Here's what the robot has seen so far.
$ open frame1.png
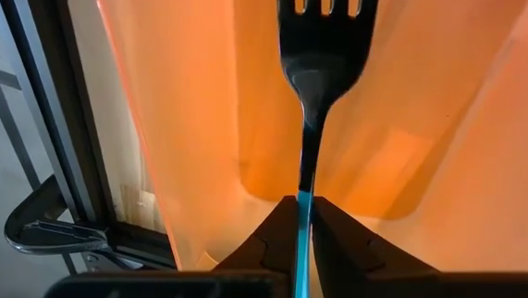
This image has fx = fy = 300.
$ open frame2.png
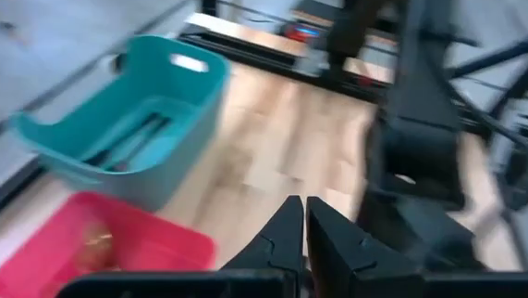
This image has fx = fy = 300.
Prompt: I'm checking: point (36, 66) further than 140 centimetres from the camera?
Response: Yes

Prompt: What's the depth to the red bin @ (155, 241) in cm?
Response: 39.0

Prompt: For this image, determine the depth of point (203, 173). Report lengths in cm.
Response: 48.4

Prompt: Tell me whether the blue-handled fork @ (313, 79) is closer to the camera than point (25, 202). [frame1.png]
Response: Yes

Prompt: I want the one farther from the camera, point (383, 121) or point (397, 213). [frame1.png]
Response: point (397, 213)

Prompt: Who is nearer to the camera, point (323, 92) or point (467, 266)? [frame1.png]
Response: point (323, 92)

